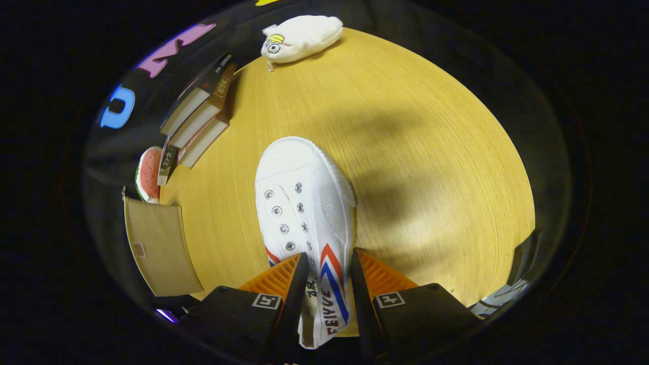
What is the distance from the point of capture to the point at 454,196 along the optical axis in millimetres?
130

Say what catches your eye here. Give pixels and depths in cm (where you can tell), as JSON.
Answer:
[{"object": "white plush toy", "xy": [301, 39]}, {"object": "white canvas shoe", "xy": [304, 203]}, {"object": "round wooden table", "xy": [405, 151], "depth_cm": 15.1}, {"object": "watermelon-slice toy", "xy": [148, 175]}]

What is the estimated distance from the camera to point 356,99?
0.591ft

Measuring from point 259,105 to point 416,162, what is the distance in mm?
277

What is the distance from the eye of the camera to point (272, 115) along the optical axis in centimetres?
22.8

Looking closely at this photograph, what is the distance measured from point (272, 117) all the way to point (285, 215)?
18.0cm

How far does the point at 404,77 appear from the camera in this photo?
0.159m

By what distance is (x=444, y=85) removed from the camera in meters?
0.136

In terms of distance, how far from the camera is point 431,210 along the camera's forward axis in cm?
13.7

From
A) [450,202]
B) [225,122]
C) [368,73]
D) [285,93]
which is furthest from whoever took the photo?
[225,122]

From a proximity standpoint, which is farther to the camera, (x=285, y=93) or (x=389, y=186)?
(x=285, y=93)

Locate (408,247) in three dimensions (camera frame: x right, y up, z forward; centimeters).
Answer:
(7.8, -6.5, 14.0)

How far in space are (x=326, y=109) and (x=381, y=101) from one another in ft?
0.236

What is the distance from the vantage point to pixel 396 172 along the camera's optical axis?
152 millimetres

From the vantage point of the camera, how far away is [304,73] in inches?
8.96

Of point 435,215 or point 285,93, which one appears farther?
point 285,93

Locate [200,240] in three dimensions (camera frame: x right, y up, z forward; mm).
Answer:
(-271, -124, 256)

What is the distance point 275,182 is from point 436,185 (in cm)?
15.8
